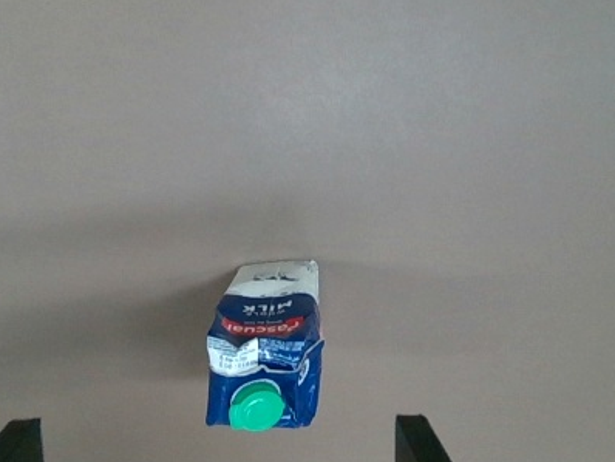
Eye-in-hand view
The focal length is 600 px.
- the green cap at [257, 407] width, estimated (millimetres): 33
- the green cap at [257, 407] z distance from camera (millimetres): 369
